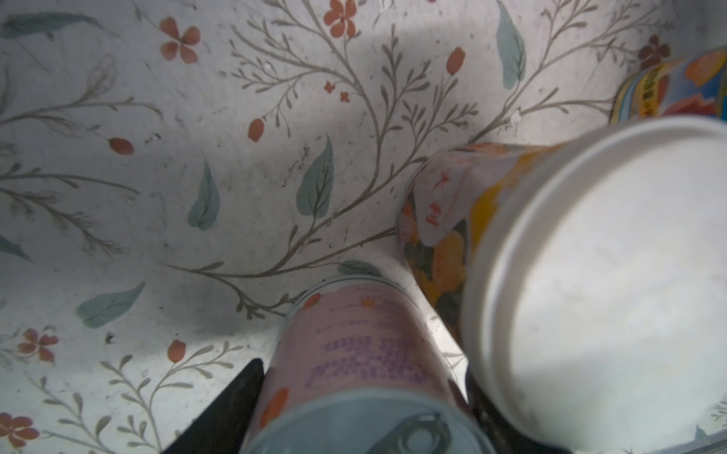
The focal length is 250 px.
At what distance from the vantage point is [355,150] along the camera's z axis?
0.11m

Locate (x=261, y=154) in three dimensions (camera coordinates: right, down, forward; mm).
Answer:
(-41, -27, 102)

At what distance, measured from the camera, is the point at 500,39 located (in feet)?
0.34

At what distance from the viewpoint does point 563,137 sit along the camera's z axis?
0.12m

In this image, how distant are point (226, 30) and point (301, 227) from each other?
0.237ft

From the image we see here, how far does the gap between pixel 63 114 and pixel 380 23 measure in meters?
0.12

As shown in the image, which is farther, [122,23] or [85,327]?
[85,327]

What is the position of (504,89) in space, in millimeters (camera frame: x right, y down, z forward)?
(59, -54, 107)

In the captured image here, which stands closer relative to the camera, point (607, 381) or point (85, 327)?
point (607, 381)

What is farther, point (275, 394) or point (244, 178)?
point (244, 178)

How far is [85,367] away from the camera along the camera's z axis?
0.11m

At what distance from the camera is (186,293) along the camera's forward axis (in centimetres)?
11.1

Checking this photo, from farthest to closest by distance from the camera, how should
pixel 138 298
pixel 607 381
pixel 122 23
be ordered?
pixel 138 298 → pixel 122 23 → pixel 607 381

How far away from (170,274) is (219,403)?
0.203 ft

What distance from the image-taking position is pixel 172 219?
0.339 ft

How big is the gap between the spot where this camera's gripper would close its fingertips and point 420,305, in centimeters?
4.5

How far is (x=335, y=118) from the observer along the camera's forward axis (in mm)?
102

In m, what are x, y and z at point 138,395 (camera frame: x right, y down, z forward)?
(-0.106, 0.074, 0.120)

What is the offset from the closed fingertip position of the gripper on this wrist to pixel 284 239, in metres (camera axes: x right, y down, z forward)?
(-0.034, -0.046, 0.017)

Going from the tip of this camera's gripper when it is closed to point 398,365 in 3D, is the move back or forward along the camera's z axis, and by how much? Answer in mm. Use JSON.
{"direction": "back", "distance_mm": 25}

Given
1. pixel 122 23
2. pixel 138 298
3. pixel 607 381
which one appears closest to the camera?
pixel 607 381

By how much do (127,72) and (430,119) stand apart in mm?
113

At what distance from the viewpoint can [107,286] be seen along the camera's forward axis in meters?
0.11

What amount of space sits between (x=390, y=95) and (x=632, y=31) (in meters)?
0.11

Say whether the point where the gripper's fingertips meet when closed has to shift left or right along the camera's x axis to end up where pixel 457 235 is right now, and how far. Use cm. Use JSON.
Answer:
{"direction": "right", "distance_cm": 2.4}

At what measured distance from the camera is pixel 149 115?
94 millimetres
